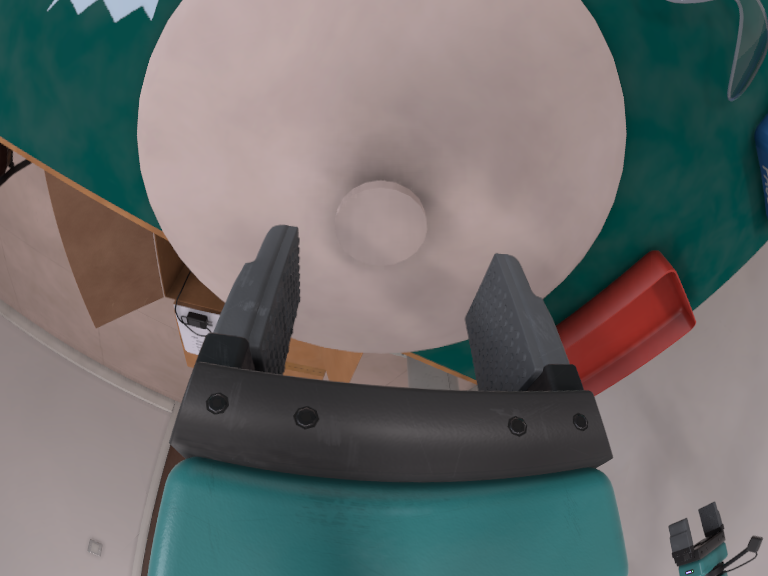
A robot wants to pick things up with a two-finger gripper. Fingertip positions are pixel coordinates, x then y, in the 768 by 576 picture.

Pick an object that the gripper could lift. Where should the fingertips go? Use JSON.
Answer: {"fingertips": [[318, 205], [445, 205]]}

